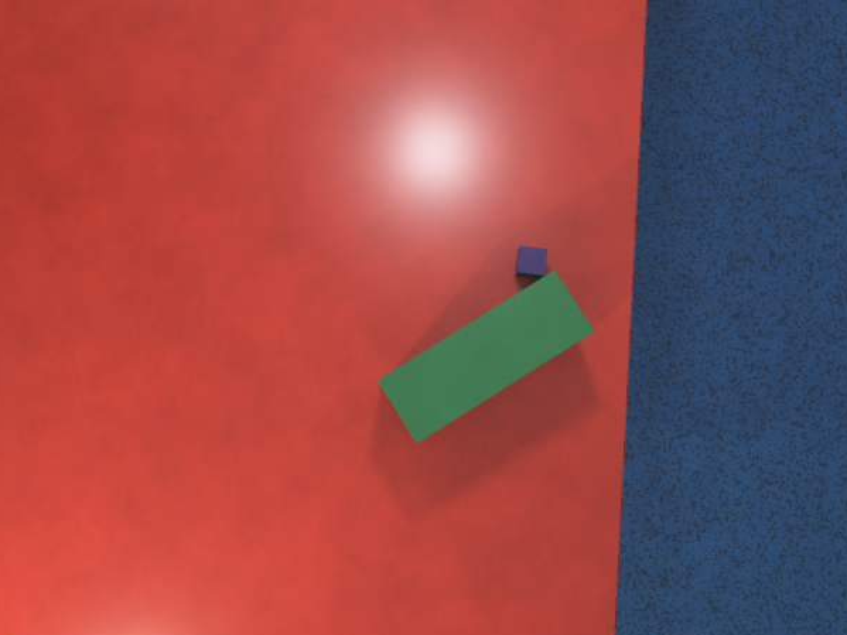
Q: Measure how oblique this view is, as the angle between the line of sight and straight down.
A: 7°
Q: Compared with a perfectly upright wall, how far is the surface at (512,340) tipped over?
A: 90°
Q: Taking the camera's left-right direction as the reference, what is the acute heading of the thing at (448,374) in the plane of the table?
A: 32°
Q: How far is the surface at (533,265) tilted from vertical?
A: 89°
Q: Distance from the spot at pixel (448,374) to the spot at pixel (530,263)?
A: 0.15 metres
